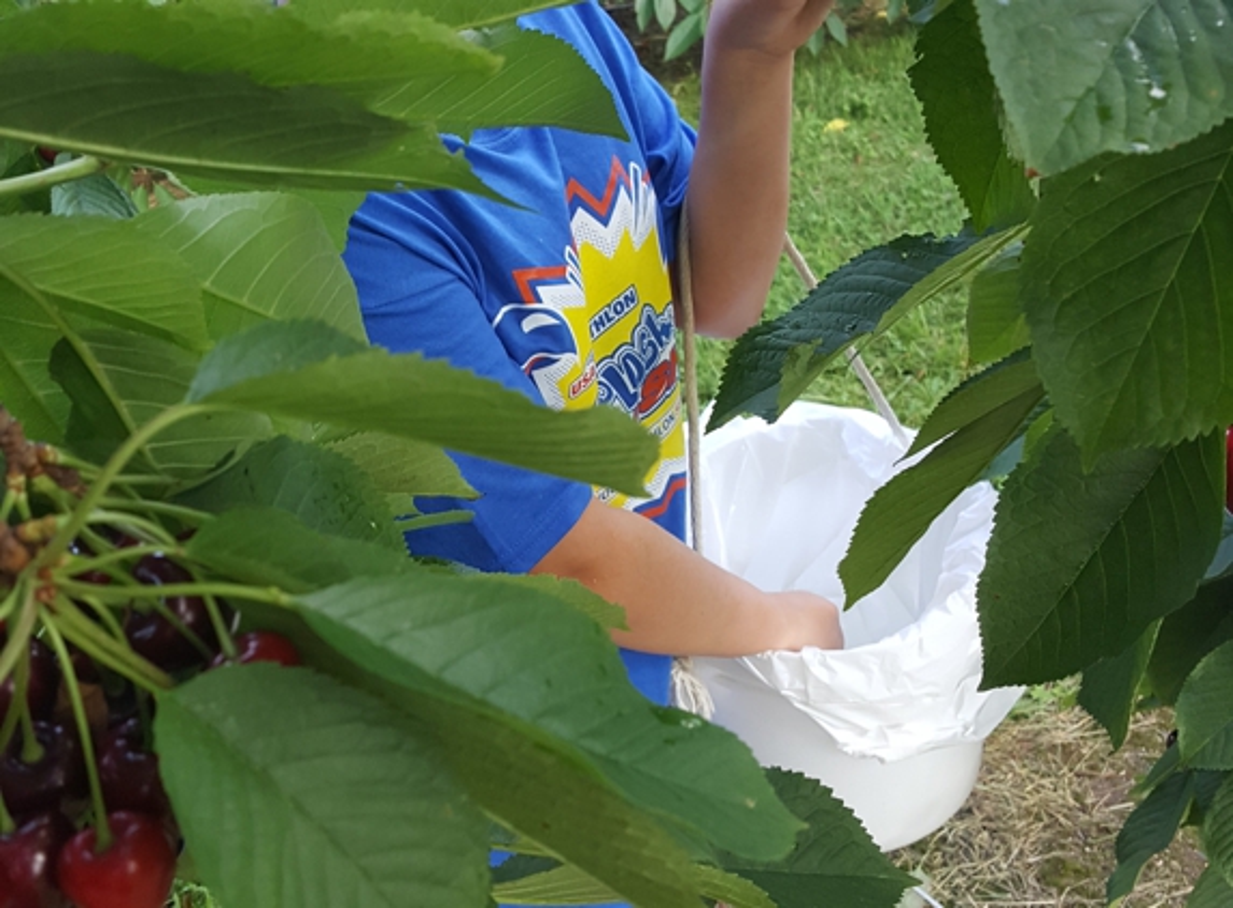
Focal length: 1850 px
**What distance separates the green leaf seen at column 554, row 696 from the camera? Measure in cm. Answer in a sentence.**
The range from the camera to the green leaf seen at column 554, row 696 is 41.5 cm.

**Compute the depth of the spot at column 235, row 457 in camera coordinates. Measure in cm. Answer in a sentence.**
In camera coordinates, the spot at column 235, row 457 has a depth of 47.4 cm.

**camera to the spot at column 1139, row 517 distance pls
Measure in cm. Answer in a sentence.**
Looking through the camera, the spot at column 1139, row 517 is about 54.7 cm away.

**Please report the distance between the lens and the spot at column 978, row 158. Measure in cm. Answer in a sentence.**
The spot at column 978, row 158 appears at a camera distance of 50.9 cm.

**how far the spot at column 978, row 158 from the green leaf seen at column 554, row 696
Measure in cm. Answer in a sentence.**
A straight line from the spot at column 978, row 158 to the green leaf seen at column 554, row 696 would be 20.0 cm long.

